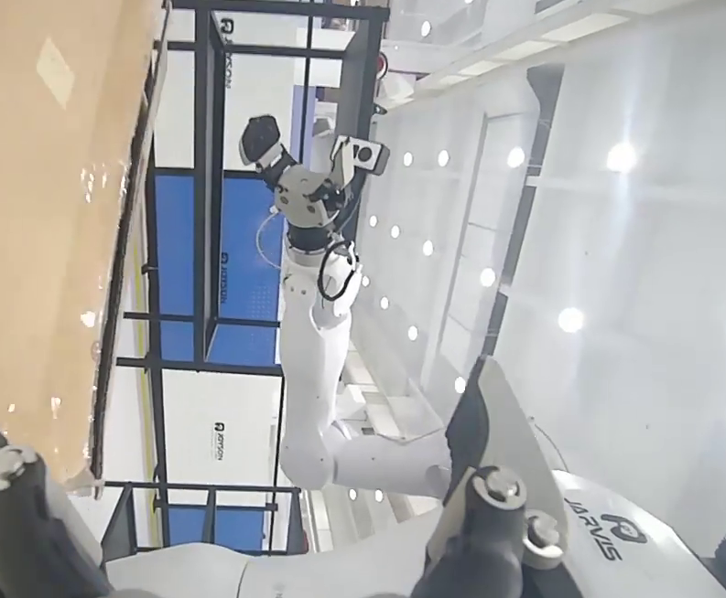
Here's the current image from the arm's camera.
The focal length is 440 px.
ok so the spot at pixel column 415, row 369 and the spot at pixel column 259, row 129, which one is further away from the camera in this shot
the spot at pixel column 415, row 369

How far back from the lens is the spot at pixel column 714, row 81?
about 4.42 meters

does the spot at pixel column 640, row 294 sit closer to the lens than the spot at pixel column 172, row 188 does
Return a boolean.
false

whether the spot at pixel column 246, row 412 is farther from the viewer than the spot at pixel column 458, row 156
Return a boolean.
false

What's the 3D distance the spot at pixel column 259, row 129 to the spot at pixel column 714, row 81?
about 5.29 meters

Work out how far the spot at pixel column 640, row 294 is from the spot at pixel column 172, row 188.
about 4.39 meters

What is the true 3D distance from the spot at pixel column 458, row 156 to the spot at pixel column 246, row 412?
about 4.74 meters

